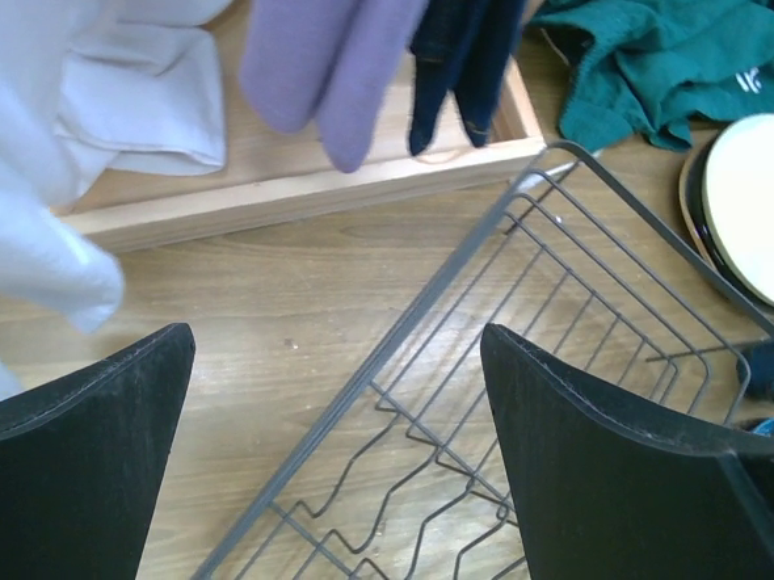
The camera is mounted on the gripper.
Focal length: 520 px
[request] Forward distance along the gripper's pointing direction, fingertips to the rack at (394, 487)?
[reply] Still 42 mm.
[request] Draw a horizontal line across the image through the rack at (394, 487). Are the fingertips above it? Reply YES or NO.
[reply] YES.
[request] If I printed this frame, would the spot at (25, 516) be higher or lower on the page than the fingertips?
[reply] The spot at (25, 516) is lower in the frame.
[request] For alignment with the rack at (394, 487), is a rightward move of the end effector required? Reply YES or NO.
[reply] YES
